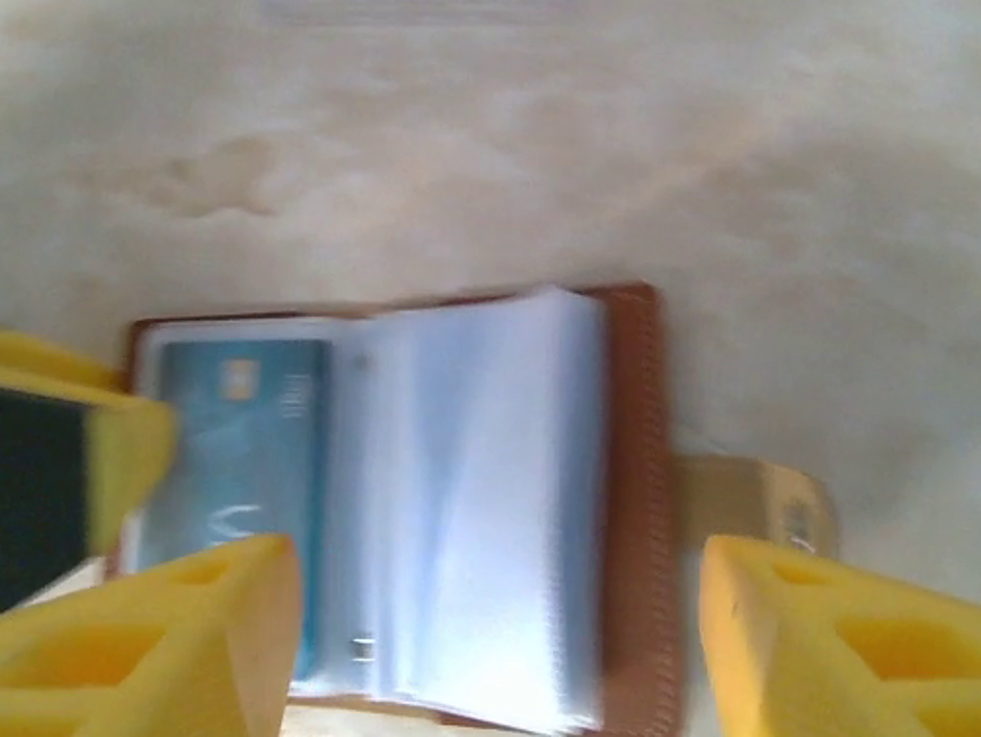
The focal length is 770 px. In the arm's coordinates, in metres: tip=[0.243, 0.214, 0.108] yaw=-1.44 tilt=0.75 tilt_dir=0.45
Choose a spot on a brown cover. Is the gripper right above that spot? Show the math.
Brown cover: pixel (641, 638)
Spot straight below the gripper: (608, 528)
Gap right in the image ≈ 0.006 m
Gap up in the image ≈ -0.024 m
Image right, in the arm's axes = (cos(yaw), sin(yaw)) = (cos(-1.44), sin(-1.44)) = (0.130, -0.991)
Image up, in the arm's axes = (-sin(yaw), cos(yaw)) = (0.991, 0.130)
Move = gap right * image right + gap up * image up = 0.006 * (0.130, -0.991) + (-0.024) * (0.991, 0.130) = (-0.023, -0.009) m
Goal = tip + move = (0.243, 0.214) + (-0.023, -0.009) = (0.220, 0.205) m
Distance to move = sqrt((-0.023)^2 + (-0.009)^2) = 0.025 m
Lined up (within 0.02 m)? 0.025 >= 0.02, so no
